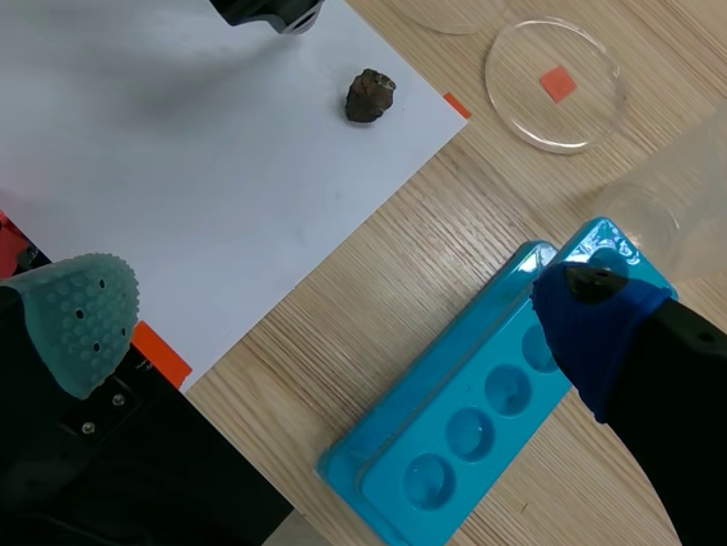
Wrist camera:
grip width for the mineral at <370, 95>:
2.4cm
nearer item, the mineral at <370, 95> vs the blue rack at <478, 424>:
the blue rack
